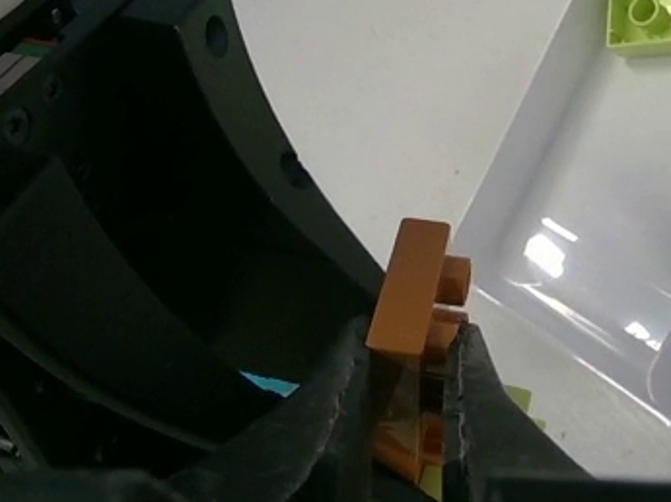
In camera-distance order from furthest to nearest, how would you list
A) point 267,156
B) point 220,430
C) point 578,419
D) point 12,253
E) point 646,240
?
point 578,419 > point 646,240 > point 267,156 > point 220,430 > point 12,253

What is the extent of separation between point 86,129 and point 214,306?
6.0cm

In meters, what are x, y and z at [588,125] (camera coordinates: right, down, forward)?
(0.122, -0.061, 0.356)

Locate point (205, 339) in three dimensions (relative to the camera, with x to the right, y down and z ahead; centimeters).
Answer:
(-3.2, 2.2, 19.7)

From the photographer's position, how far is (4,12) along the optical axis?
13.6 cm

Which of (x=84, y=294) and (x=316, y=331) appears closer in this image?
(x=84, y=294)

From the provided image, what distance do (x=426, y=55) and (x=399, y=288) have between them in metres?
0.31

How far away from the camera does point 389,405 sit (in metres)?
0.14

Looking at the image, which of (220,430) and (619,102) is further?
(619,102)

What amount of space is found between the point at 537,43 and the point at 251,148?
0.26 metres

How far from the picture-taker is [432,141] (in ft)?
1.37

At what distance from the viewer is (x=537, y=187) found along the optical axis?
37.2 centimetres

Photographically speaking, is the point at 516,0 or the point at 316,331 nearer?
the point at 316,331

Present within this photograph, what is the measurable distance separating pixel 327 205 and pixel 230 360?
54 millimetres

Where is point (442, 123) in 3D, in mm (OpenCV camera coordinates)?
(59, -70, 415)

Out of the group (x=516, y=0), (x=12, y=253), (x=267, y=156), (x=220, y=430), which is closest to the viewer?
(x=12, y=253)

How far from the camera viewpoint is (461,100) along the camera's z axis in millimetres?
407

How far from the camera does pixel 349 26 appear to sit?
0.46 meters

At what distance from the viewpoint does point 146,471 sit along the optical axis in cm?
15.5

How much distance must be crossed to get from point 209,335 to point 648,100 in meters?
0.24

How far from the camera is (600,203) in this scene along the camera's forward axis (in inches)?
13.81

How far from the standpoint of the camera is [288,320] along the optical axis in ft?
0.60
